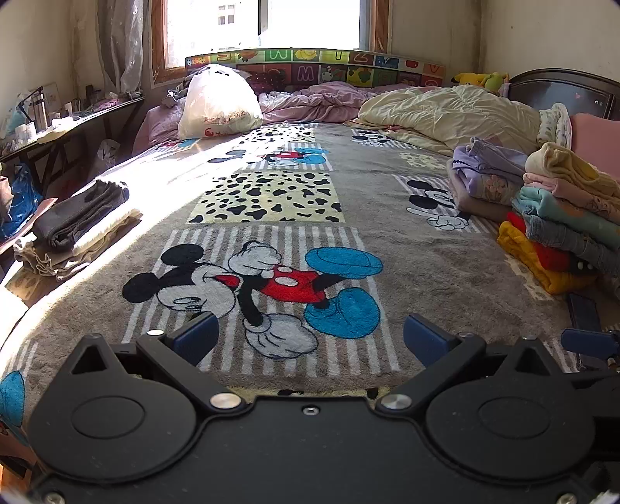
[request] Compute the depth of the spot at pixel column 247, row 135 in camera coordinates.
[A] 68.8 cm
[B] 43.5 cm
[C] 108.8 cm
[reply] [C]
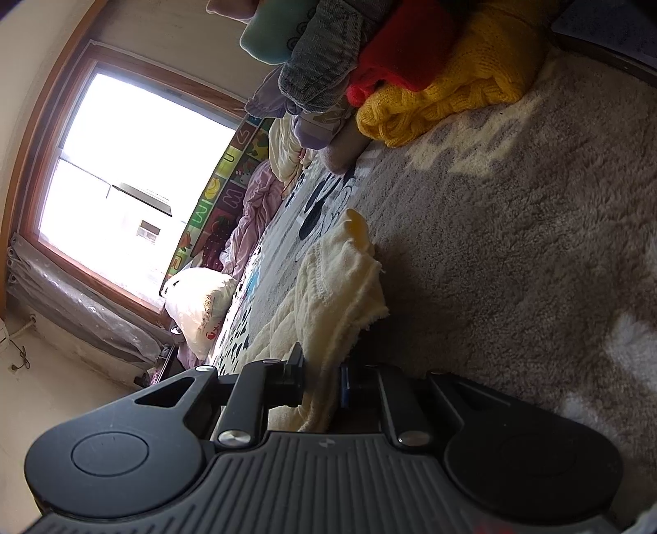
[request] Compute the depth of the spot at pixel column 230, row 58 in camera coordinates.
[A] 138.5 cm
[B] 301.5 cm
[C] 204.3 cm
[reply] [A]
